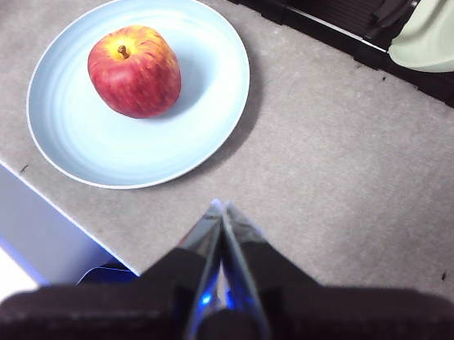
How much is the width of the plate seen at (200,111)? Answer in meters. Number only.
0.198
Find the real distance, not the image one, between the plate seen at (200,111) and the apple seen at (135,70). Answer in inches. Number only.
3.1
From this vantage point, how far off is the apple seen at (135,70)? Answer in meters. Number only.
0.272
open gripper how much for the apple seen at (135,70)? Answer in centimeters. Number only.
6.8
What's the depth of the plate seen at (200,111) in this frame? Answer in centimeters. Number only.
33.0
